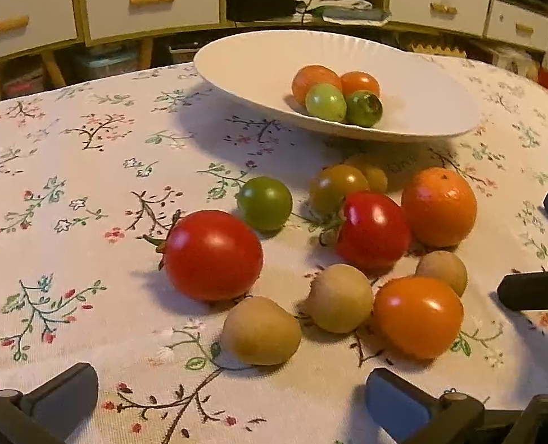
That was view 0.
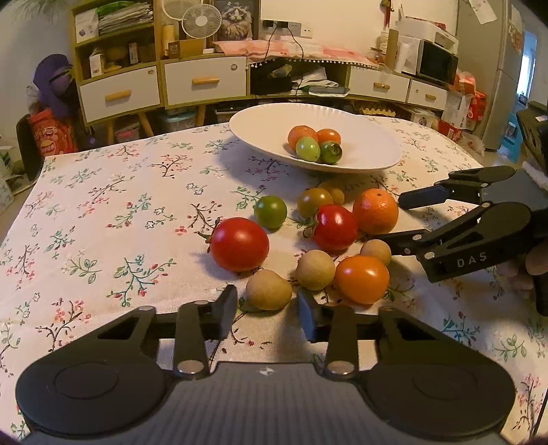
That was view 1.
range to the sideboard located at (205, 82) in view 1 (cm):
94
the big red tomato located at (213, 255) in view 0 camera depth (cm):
16
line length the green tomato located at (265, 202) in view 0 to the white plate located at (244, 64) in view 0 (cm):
17
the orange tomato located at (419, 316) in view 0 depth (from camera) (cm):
15
